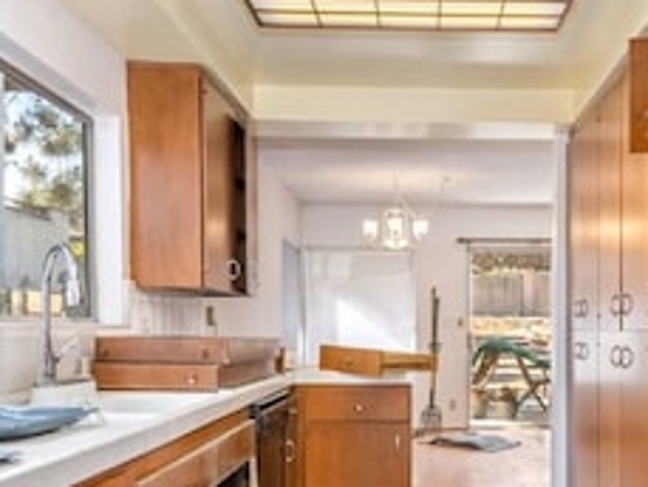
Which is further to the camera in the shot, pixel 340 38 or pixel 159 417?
pixel 340 38

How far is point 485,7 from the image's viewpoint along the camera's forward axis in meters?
2.79

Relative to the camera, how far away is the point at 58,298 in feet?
8.66

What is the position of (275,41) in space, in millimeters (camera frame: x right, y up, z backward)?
(-173, 862, -3317)

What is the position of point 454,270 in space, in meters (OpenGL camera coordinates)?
(1.36, -0.31, -6.97)

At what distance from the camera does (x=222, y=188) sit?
128 inches

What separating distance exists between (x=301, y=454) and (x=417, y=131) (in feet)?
5.86

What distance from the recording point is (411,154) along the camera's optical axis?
4.99m

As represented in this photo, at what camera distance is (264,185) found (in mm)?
5442

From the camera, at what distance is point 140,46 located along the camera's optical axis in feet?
9.61

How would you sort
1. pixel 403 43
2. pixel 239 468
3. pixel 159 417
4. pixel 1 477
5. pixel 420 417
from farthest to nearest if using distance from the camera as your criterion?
pixel 420 417 > pixel 403 43 > pixel 239 468 > pixel 159 417 > pixel 1 477

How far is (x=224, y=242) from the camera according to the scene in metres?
3.27

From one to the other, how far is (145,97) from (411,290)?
4.26 metres

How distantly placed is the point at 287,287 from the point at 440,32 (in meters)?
3.63

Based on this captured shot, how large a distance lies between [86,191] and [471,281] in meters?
4.76

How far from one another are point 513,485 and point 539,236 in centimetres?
304

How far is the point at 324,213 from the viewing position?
6.99 metres

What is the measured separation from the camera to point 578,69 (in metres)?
3.44

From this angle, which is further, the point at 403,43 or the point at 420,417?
the point at 420,417

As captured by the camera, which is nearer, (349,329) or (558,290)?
(558,290)

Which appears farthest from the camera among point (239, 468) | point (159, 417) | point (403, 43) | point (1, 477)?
point (403, 43)

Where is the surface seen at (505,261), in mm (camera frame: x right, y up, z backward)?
(1948, -224, -7192)

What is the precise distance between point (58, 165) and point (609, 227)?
84.6 inches
